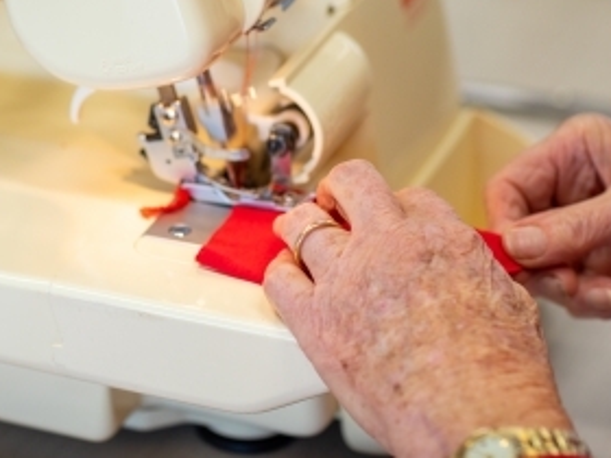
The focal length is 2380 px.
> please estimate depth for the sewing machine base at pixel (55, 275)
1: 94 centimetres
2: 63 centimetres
1
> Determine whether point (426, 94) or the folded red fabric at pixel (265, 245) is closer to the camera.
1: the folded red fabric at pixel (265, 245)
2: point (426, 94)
1
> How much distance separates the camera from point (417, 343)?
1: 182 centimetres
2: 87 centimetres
2
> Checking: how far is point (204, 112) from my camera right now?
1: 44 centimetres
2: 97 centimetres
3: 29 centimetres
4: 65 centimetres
2
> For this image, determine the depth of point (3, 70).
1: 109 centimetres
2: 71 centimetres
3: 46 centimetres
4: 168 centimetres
1
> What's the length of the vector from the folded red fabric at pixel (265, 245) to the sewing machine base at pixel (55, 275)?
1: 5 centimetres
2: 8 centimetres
2
